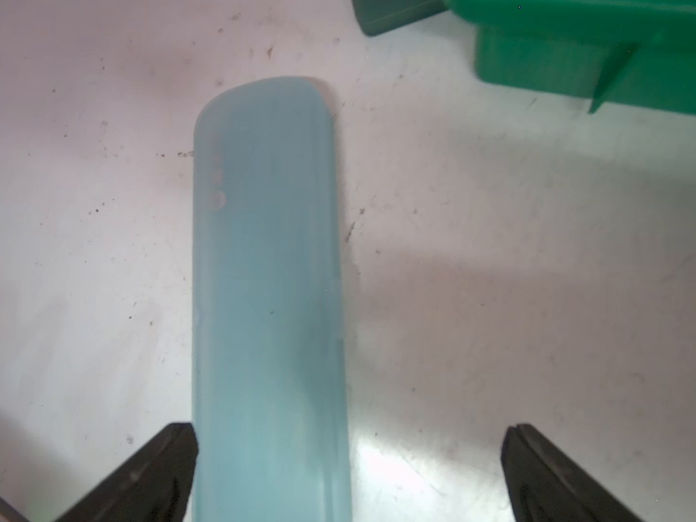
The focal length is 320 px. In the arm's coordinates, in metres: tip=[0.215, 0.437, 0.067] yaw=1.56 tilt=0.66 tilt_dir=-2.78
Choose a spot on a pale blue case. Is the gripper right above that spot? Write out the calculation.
Pale blue case: pixel (273, 486)
Where the gripper would land: (392, 398)
Gap right in the image ≈ -0.057 m
Gap up in the image ≈ -0.042 m
Image right, in the arm's axes = (cos(yaw), sin(yaw)) = (cos(1.56), sin(1.56)) = (0.011, 1.000)
Image up, in the arm's axes = (-sin(yaw), cos(yaw)) = (-1.000, 0.011)
Move = gap right × image right + gap up × image up = -0.057 × (0.011, 1.000) + (-0.042) × (-1.000, 0.011) = (0.041, -0.057) m
Goal = tip + move = (0.215, 0.437) + (0.041, -0.057) = (0.256, 0.380) m
Distance to move = √(0.041² + (-0.057)²) = 0.070 m
Lined up (within 0.02 m)? 0.070 ≥ 0.02, so no
